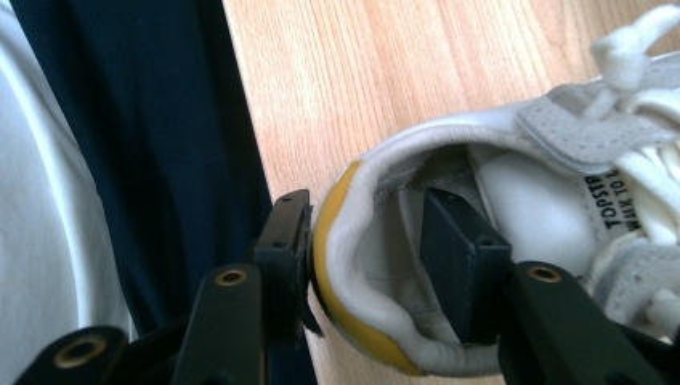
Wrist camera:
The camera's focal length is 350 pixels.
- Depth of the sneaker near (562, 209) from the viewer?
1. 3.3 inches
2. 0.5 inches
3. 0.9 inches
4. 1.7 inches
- 1.
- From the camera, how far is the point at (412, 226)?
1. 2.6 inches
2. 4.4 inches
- 2.
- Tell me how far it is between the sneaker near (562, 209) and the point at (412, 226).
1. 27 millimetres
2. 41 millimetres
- 2.
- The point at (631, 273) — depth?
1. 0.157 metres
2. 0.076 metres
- 2.
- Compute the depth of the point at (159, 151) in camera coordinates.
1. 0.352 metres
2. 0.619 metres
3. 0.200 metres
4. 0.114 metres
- 3.
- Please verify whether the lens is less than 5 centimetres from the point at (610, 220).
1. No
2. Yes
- 1.
